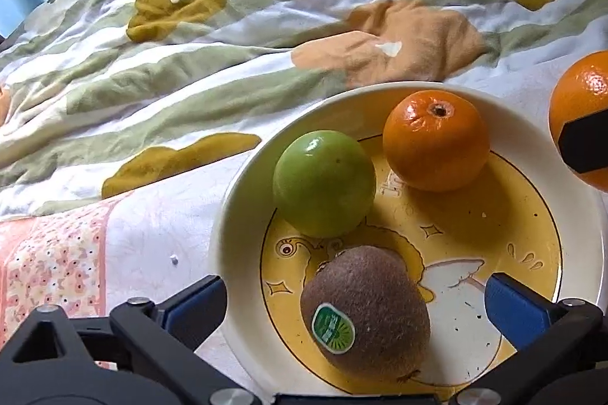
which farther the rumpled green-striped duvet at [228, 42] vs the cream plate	the rumpled green-striped duvet
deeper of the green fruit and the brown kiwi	the green fruit
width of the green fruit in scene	5 cm
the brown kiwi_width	5 cm
